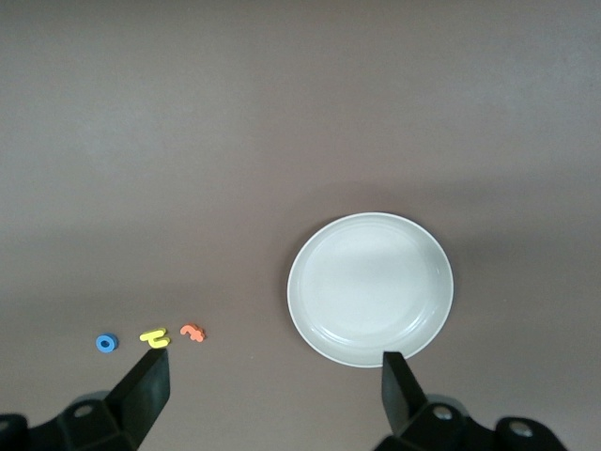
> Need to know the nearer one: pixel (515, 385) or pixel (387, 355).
pixel (387, 355)
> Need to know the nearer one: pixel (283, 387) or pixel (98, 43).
pixel (98, 43)
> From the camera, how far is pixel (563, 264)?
approximately 44.5 centimeters
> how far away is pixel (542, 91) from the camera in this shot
approximately 40.4 centimeters
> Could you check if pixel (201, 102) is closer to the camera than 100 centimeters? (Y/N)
Y
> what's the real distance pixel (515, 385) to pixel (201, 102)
approximately 53.9 centimeters
